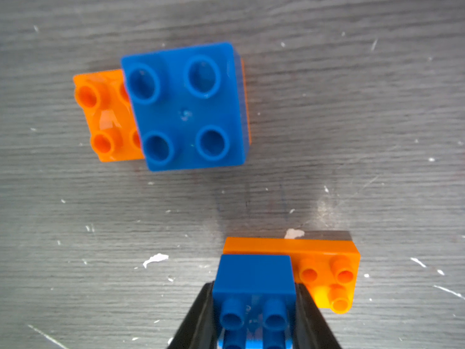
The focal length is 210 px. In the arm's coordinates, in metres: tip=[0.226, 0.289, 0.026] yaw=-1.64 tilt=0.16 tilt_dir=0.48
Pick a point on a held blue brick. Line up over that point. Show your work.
Held blue brick: at (255, 273)
Going straight down, the gripper lands at: (263, 293)
Offset right in the picture ~ -0.003 m
Offset up in the picture ~ 0.014 m
Picture right, in the arm's axes = (cos(yaw), sin(yaw)) = (cos(-1.64), sin(-1.64)) = (-0.069, -0.998)
Picture up, in the arm's axes = (-sin(yaw), cos(yaw)) = (0.998, -0.069)
Move = offset right * picture right + offset up * picture up = -0.003 * (-0.069, -0.998) + 0.014 * (0.998, -0.069) = (0.014, 0.002) m
New position = tip + move = (0.226, 0.289) + (0.014, 0.002) = (0.240, 0.291) m
Length of the move = sqrt(0.014**2 + 0.002**2) = 0.014 m
Already lined up (within 0.02 m)? 0.014 < 0.02, so yes
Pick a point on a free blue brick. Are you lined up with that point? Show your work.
Free blue brick: at (186, 106)
Going straight down, the gripper lands at: (263, 293)
Offset right in the picture ~ -0.020 m
Offset up in the picture ~ 0.076 m
Picture right, in the arm's axes = (cos(yaw), sin(yaw)) = (cos(-1.64), sin(-1.64)) = (-0.069, -0.998)
Picture up, in the arm's axes = (-sin(yaw), cos(yaw)) = (0.998, -0.069)
Move = offset right * picture right + offset up * picture up = -0.020 * (-0.069, -0.998) + 0.076 * (0.998, -0.069) = (0.077, 0.015) m
New position = tip + move = (0.226, 0.289) + (0.077, 0.015) = (0.303, 0.304) m
Length of the move = sqrt(0.077**2 + 0.015**2) = 0.078 m
Lined up (within 0.02 m)? 0.078 >= 0.02, so no
